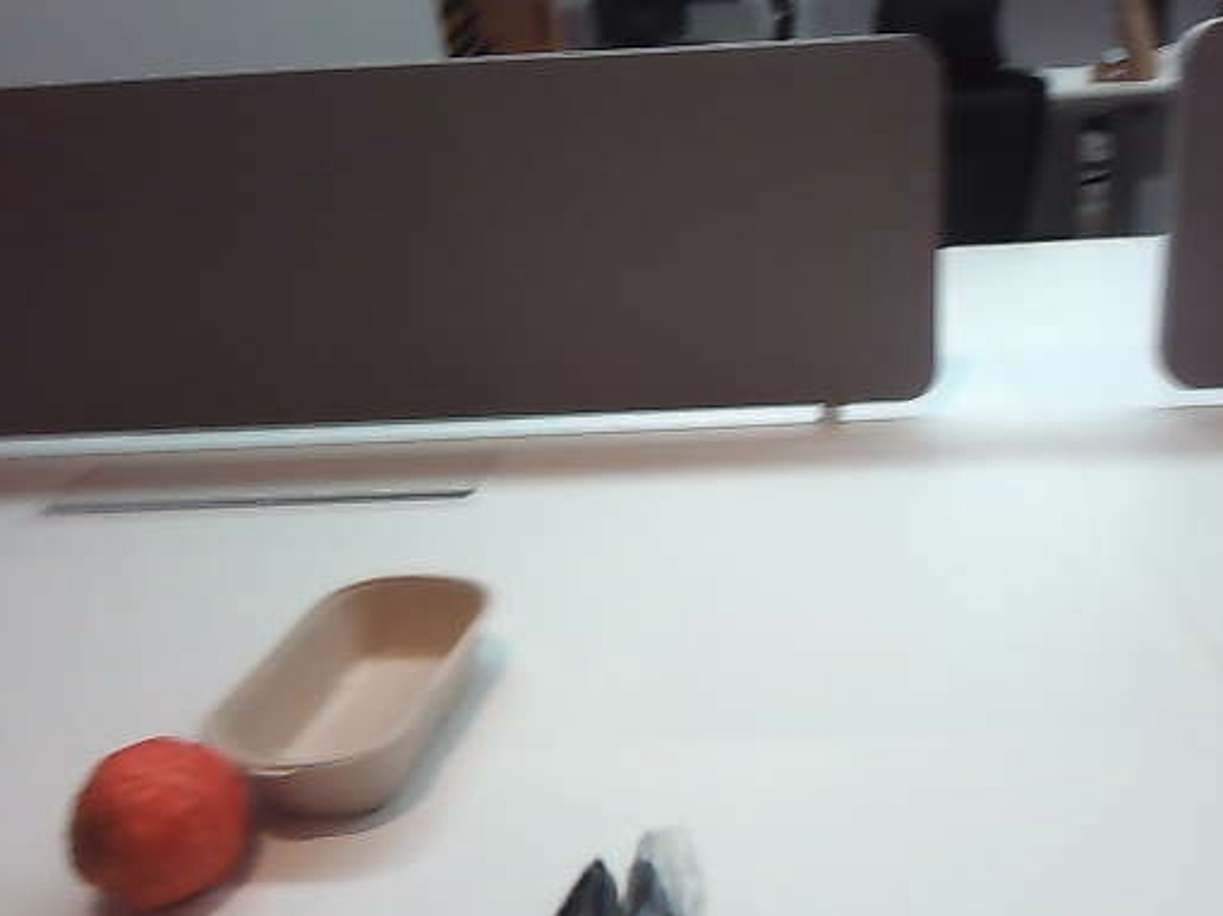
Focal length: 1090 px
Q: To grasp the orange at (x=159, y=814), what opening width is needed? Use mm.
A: roughly 76 mm
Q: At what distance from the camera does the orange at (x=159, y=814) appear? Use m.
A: 0.487 m.
